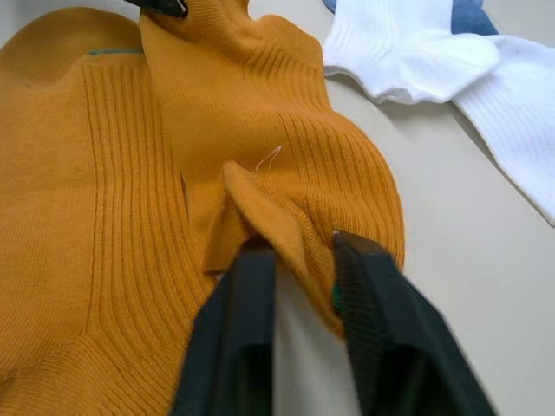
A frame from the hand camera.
- Tell me how far into the scene the surface at (x=64, y=15) sits, measured from the camera. No need to be exact.
- 164 mm
- Tell me how far into the scene the surface at (x=123, y=196) sits, measured from the camera. No need to be exact.
- 120 mm
- Tell me how far into the scene the surface at (x=320, y=73) sits, measured from the camera. No need to be exact.
- 160 mm
- Tell me how far into the scene the surface at (x=299, y=334) sits, measured from the camera. No need to be exact.
- 109 mm
